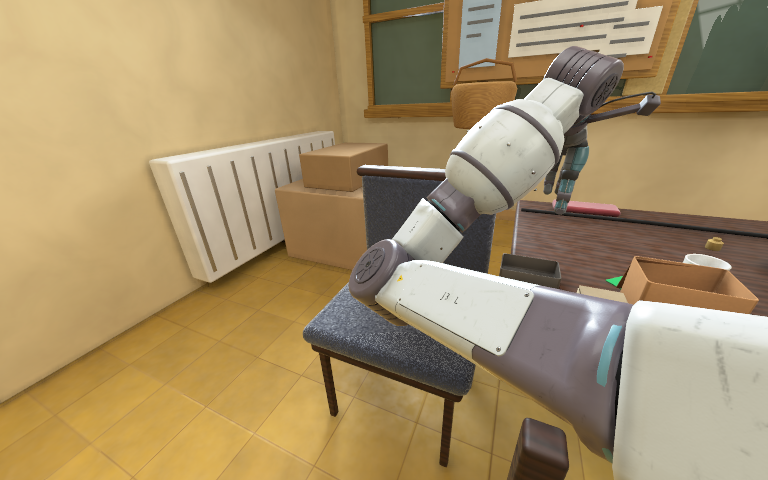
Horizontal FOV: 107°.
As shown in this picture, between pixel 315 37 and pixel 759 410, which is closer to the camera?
pixel 759 410

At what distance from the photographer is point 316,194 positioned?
7.029 ft

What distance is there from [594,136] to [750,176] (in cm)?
113.6

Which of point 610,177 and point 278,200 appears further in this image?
point 610,177

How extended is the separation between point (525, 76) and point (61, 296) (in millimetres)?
3407

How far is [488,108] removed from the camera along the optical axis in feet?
6.75

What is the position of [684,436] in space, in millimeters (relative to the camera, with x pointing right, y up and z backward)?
(144, -94, -138)

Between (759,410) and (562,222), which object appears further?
(562,222)

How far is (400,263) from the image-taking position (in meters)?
0.44

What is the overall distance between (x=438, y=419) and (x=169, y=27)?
2.61m

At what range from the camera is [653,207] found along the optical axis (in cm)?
260.7

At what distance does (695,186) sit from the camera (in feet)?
7.98

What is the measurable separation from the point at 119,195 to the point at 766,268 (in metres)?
2.76

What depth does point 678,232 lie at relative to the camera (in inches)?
41.95

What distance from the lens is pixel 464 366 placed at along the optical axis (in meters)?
0.86

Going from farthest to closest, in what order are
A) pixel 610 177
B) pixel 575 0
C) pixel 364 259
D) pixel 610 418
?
pixel 610 177
pixel 575 0
pixel 364 259
pixel 610 418

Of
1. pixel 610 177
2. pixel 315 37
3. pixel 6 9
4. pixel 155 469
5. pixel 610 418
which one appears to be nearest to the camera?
pixel 610 418

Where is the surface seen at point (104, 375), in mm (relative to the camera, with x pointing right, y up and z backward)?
(-1438, -697, -1485)

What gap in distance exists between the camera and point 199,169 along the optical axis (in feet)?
6.04

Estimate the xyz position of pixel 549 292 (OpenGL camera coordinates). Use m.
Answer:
(0.136, -0.043, -0.237)

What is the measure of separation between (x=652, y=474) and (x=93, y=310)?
2314 millimetres

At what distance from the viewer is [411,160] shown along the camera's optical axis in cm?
335.8

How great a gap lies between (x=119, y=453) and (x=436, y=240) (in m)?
1.57
